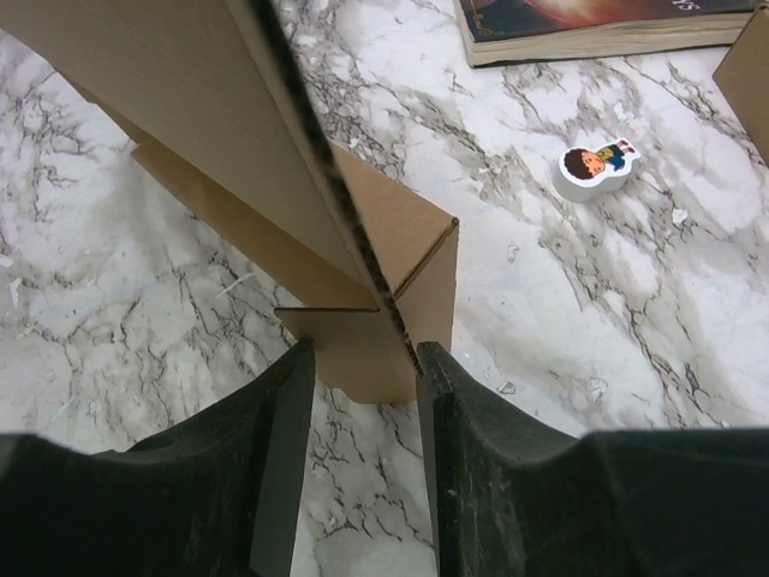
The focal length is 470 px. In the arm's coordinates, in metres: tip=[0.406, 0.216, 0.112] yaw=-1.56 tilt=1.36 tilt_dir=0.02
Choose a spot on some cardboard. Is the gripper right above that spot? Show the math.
Cardboard: at (740, 77)
Spot straight below the gripper: (365, 348)
Gap right in the picture ≈ 0.236 m
Gap up in the picture ≈ 0.206 m
Picture right, in the arm's axes = (cos(yaw), sin(yaw)) = (cos(-1.56), sin(-1.56)) = (0.011, -1.000)
Picture up, in the arm's axes = (-sin(yaw), cos(yaw)) = (1.000, 0.011)
Move = gap right × picture right + gap up × picture up = 0.236 × (0.011, -1.000) + 0.206 × (1.000, 0.011) = (0.209, -0.234) m
Goal = tip + move = (0.406, 0.216) + (0.209, -0.234) = (0.615, -0.018) m
Length of the move = √(0.209² + (-0.234)²) = 0.314 m
Lined up (within 0.02 m)? 0.314 ≥ 0.02, so no
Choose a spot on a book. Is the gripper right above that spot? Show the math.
Book: at (502, 30)
Spot straight below the gripper: (365, 348)
Gap right in the picture ≈ 0.090 m
Gap up in the picture ≈ 0.259 m
Picture right, in the arm's axes = (cos(yaw), sin(yaw)) = (cos(-1.56), sin(-1.56)) = (0.011, -1.000)
Picture up, in the arm's axes = (-sin(yaw), cos(yaw)) = (1.000, 0.011)
Move = gap right × picture right + gap up × picture up = 0.090 × (0.011, -1.000) + 0.259 × (1.000, 0.011) = (0.260, -0.087) m
Goal = tip + move = (0.406, 0.216) + (0.260, -0.087) = (0.666, 0.129) m
Length of the move = √(0.260² + (-0.087)²) = 0.274 m
Lined up (within 0.02 m)? 0.274 ≥ 0.02, so no
